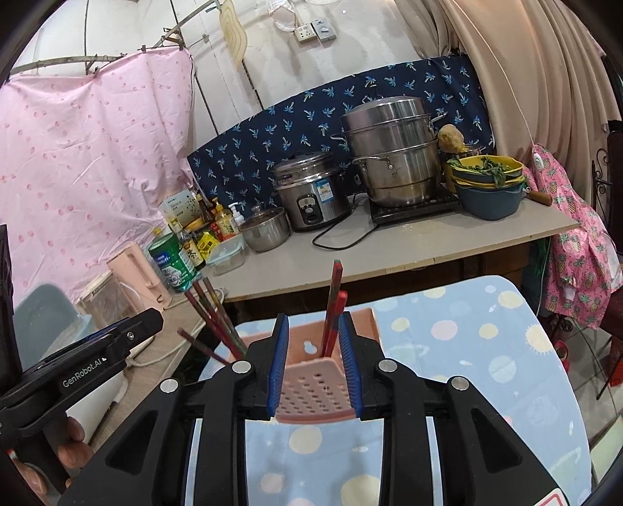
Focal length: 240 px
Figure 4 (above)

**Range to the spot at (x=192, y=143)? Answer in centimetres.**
roughly 110.1 centimeters

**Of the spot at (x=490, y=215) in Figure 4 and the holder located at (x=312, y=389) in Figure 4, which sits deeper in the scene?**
the spot at (x=490, y=215) in Figure 4

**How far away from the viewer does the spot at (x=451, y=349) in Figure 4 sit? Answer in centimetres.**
roughly 31.7 centimeters

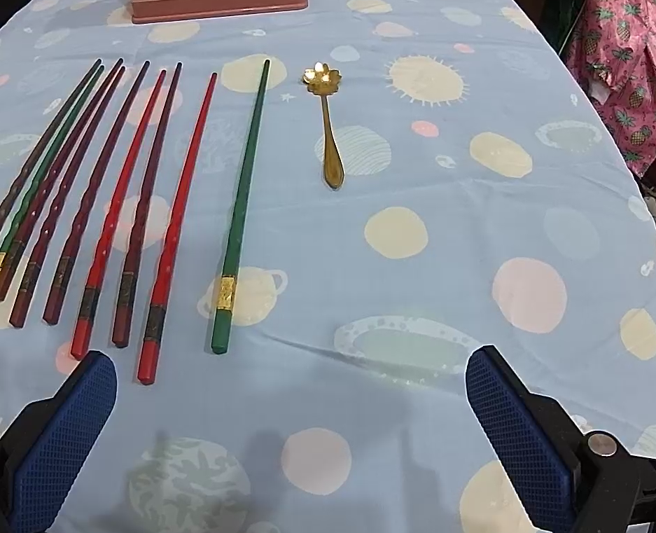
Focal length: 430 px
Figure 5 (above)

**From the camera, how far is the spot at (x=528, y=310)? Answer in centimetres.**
roughly 21.6 centimeters

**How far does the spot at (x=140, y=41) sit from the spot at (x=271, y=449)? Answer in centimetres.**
roughly 36.8 centimeters

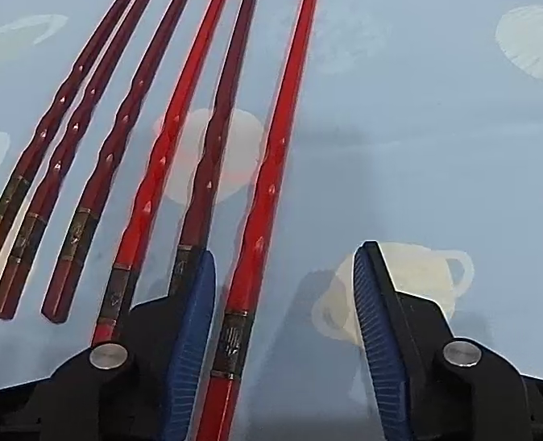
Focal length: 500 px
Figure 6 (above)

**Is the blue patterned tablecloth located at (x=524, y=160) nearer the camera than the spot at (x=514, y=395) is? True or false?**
false

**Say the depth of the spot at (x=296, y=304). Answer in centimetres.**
roughly 14.0 centimeters

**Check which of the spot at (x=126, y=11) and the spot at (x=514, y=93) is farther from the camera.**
the spot at (x=126, y=11)

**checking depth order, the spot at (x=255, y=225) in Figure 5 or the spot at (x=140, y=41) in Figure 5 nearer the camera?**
the spot at (x=255, y=225) in Figure 5

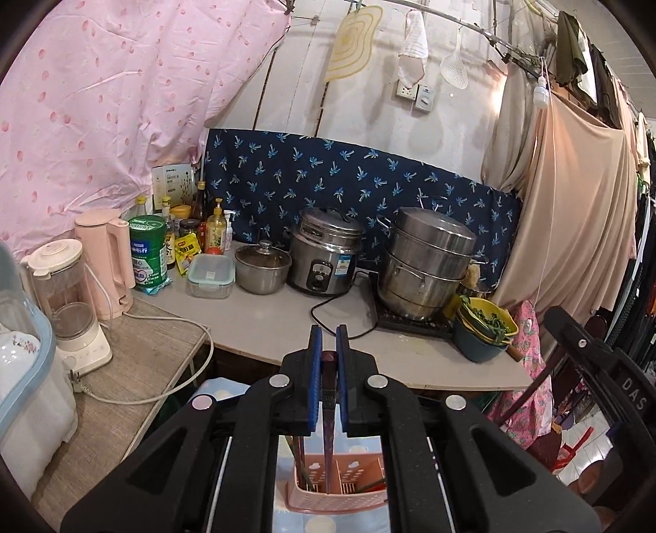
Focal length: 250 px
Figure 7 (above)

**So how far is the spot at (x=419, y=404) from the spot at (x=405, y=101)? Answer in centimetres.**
roughly 118.5 centimeters

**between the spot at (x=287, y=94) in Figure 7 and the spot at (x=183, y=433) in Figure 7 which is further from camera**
the spot at (x=287, y=94) in Figure 7

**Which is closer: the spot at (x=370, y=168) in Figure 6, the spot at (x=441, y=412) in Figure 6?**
the spot at (x=441, y=412) in Figure 6

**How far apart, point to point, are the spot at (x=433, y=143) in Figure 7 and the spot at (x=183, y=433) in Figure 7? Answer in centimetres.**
roughly 121.6 centimeters

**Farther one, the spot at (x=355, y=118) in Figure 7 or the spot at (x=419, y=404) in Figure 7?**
the spot at (x=355, y=118) in Figure 7

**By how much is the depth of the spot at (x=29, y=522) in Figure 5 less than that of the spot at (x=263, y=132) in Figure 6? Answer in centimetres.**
11.5 centimeters

